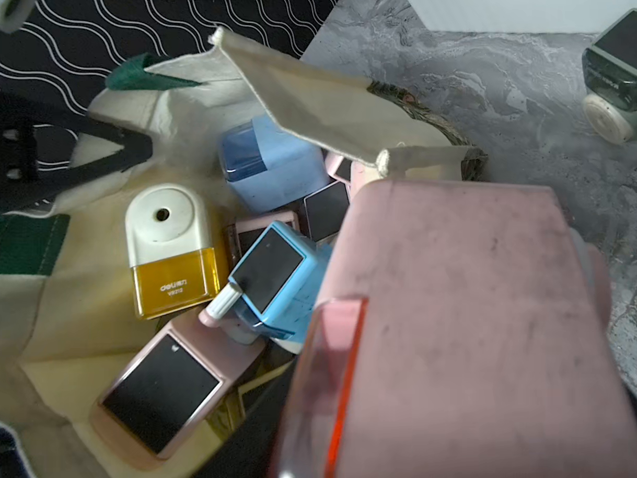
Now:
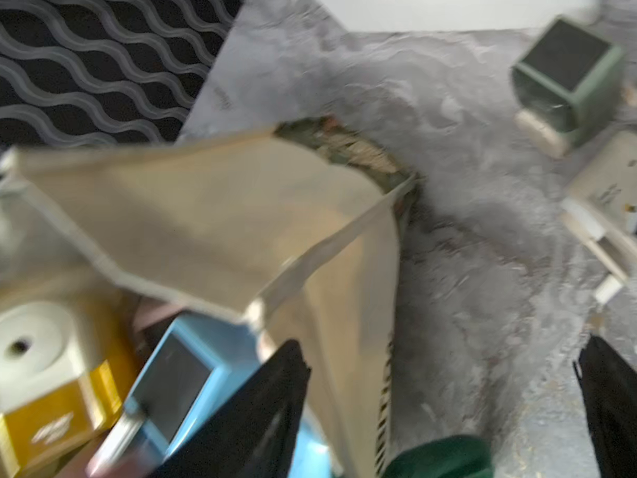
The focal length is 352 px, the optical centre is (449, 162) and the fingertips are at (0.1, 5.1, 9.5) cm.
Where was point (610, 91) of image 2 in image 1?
out of view
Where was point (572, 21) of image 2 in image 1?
out of view
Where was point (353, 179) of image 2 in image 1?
[432, 130]
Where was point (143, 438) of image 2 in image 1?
[242, 304]
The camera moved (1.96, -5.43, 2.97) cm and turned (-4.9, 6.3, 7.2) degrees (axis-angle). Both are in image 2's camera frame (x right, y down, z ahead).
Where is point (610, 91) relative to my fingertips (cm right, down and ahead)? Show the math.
Match in image 1: out of view, so can't triangulate
Depth by eye ≈ 24.8 cm
Right of the camera ≈ 11.4 cm
Down from the camera ≈ -4.6 cm
Offset = (right, down, depth) − fingertips = (11.4, -4.6, 24.8) − (0.1, 5.1, 9.5) = (11.3, -9.7, 15.3) cm
Between the fingers? no
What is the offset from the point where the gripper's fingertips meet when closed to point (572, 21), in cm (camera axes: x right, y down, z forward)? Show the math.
Match in image 1: out of view, so can't triangulate
Depth by eye ≈ 23.6 cm
Right of the camera ≈ 8.3 cm
Down from the camera ≈ -8.8 cm
Offset = (right, down, depth) − fingertips = (8.3, -8.8, 23.6) − (0.1, 5.1, 9.5) = (8.2, -13.9, 14.1) cm
Between the fingers? no
